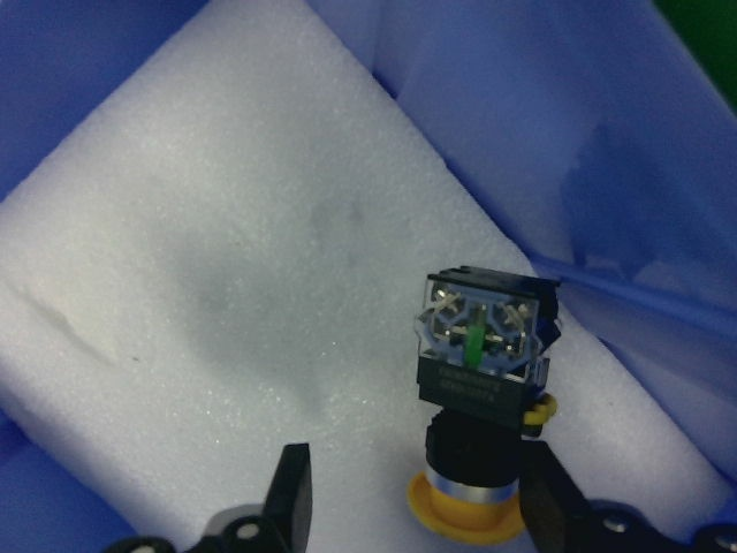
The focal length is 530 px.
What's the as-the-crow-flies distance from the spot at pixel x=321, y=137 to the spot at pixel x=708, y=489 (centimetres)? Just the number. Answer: 18.9
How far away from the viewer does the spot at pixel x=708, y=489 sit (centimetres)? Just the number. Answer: 19.7
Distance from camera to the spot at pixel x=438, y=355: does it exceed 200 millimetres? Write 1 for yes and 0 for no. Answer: 0
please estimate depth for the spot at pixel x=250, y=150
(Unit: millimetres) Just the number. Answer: 175
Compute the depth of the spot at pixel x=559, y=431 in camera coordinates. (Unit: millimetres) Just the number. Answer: 191
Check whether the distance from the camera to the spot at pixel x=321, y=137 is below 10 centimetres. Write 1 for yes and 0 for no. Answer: 0
